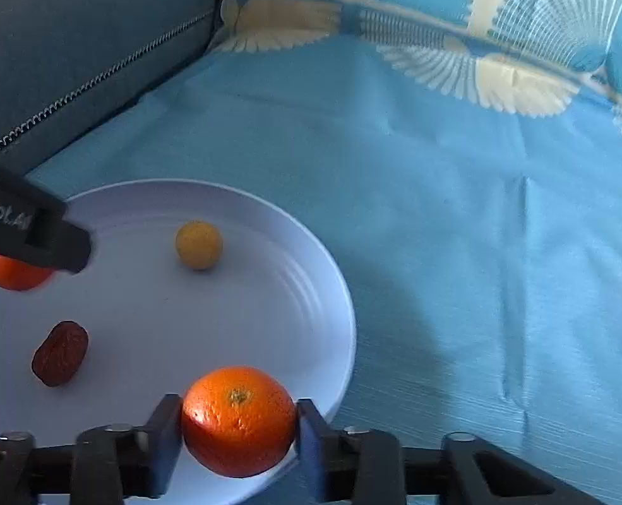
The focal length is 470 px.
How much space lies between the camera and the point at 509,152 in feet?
1.262

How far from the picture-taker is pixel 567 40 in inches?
17.67

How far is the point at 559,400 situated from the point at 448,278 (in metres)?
0.099

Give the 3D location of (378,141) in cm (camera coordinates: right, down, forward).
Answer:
(5.5, -8.9, 37.0)

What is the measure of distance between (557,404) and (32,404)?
26.5cm

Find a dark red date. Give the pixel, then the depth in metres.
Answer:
(59, 353), 0.189 metres

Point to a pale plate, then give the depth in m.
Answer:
(244, 290), 0.244 m

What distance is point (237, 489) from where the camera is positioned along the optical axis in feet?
0.512

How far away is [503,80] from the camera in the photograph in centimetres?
47.9

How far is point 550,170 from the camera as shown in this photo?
376 mm

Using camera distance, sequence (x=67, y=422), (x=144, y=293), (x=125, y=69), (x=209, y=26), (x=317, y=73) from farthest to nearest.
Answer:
(x=209, y=26), (x=317, y=73), (x=125, y=69), (x=144, y=293), (x=67, y=422)

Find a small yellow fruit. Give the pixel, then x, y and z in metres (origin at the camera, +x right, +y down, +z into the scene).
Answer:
[199,244], at (-0.059, -0.005, 0.247)

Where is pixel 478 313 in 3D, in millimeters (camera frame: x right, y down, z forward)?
(98, 33, 260)

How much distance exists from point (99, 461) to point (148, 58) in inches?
16.64

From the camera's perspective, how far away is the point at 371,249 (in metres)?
0.288

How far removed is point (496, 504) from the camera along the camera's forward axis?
0.210 feet

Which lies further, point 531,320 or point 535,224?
point 535,224

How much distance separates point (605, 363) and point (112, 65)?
1.430 ft

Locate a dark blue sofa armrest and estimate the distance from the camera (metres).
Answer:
[23, 51], 0.271 metres

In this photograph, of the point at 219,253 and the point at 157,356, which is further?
the point at 219,253

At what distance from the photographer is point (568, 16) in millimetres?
437
